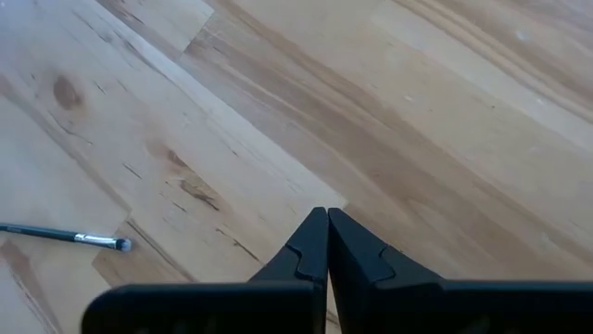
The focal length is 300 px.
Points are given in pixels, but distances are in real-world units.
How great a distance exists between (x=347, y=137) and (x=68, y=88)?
0.20 m

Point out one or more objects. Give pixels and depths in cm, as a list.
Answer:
- brush (65, 236): 19.0 cm

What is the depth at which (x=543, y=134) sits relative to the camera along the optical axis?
0.476 feet

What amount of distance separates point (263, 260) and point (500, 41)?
0.561ft

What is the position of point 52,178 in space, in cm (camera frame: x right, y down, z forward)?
(-17.0, 0.8, 20.2)

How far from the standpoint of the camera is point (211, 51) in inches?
7.54

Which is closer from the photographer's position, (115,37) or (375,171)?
(375,171)

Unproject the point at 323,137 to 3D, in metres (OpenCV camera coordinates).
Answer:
(0.012, -0.017, 0.168)

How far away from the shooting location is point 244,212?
17.1cm

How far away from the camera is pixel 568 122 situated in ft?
0.47

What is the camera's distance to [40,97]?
0.21 metres

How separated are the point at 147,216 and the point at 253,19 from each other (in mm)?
139

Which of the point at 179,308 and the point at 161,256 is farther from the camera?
the point at 161,256

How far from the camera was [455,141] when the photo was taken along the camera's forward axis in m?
0.15

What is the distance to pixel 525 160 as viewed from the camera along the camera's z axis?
14.5cm

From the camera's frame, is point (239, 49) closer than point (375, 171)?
No

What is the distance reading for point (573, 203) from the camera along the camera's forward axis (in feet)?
0.45
